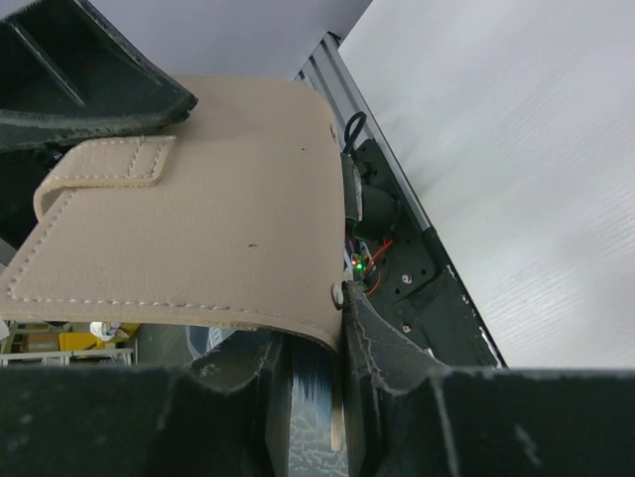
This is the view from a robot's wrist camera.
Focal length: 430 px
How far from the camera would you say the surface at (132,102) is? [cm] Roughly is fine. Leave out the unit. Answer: 13
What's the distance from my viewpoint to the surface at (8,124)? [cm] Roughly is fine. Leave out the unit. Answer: 13
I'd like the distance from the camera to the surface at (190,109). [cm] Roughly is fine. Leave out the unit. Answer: 13
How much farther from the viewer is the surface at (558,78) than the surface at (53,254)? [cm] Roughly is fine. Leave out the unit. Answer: 27
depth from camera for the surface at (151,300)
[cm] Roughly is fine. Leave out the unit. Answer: 10
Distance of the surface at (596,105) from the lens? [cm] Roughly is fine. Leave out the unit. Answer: 34
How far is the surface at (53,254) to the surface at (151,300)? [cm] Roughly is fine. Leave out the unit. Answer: 3
